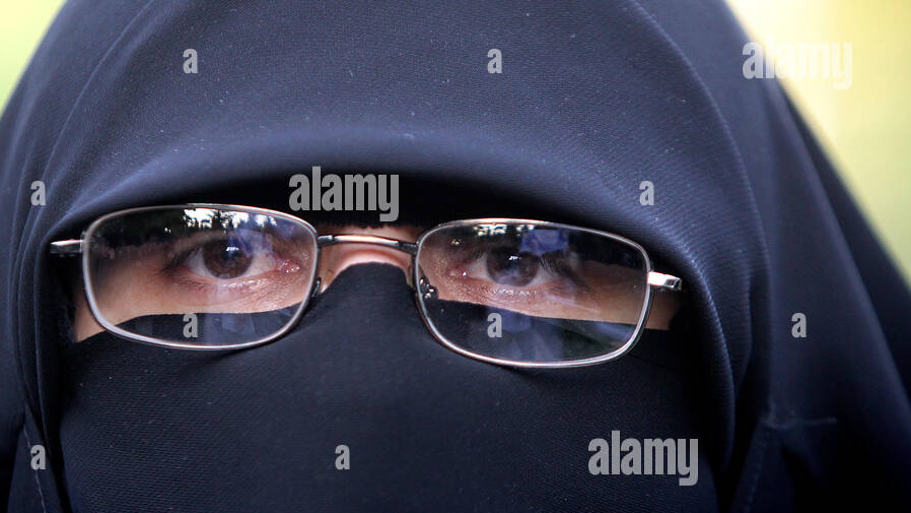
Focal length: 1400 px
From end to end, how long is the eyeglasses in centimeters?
13.6
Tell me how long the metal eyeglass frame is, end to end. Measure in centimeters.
13.4
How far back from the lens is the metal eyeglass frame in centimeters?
30.1
